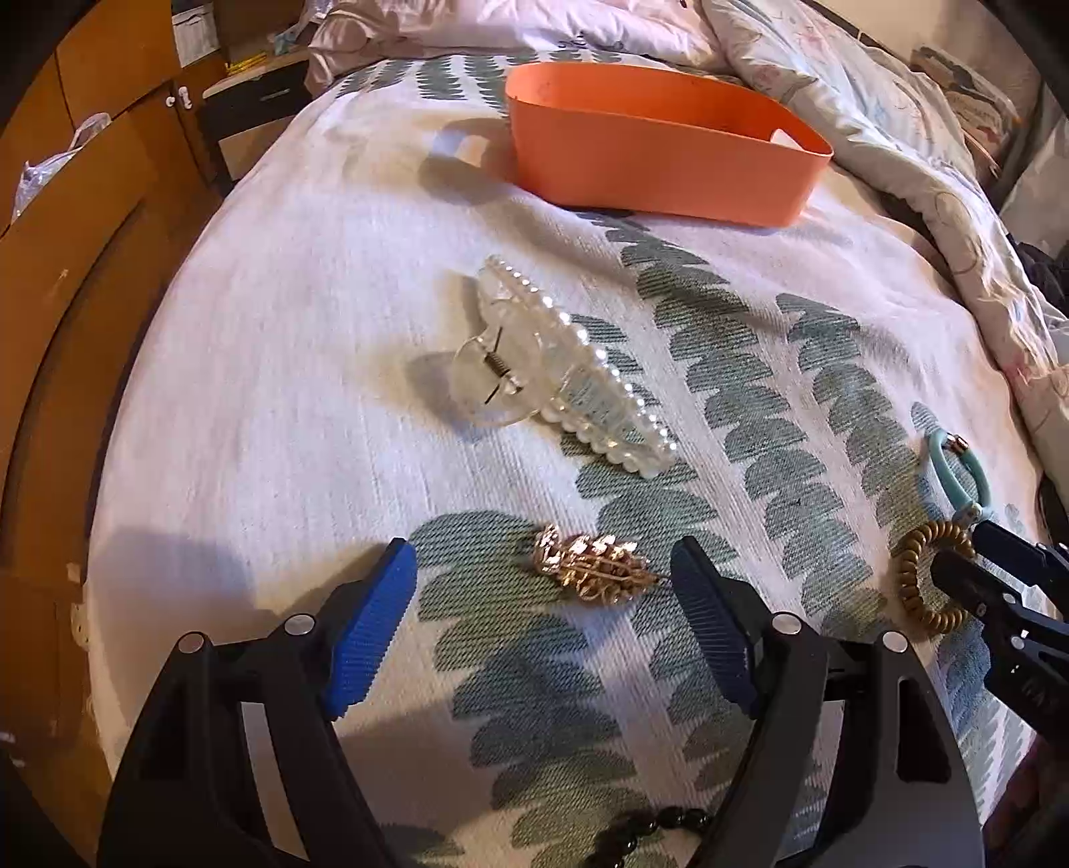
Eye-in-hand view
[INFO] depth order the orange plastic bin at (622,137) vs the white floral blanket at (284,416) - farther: The orange plastic bin
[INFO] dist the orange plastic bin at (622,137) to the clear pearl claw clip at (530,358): 0.135 metres
